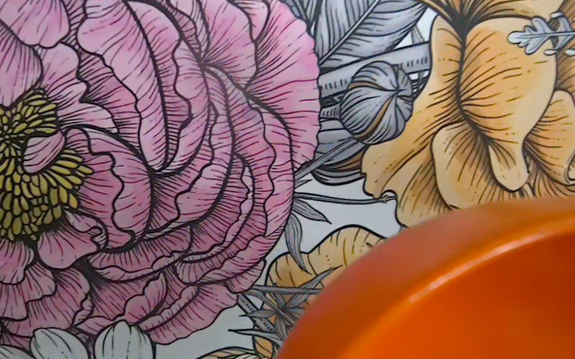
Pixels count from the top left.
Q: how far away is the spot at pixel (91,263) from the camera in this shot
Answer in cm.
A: approx. 29.2 cm
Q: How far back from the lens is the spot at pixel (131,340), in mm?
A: approx. 323 mm
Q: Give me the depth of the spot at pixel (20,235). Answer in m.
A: approx. 0.272 m
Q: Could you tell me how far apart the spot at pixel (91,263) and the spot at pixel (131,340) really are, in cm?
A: approx. 6.6 cm
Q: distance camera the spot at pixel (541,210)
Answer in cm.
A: approx. 7.4 cm
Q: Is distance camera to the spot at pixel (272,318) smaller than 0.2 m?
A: no
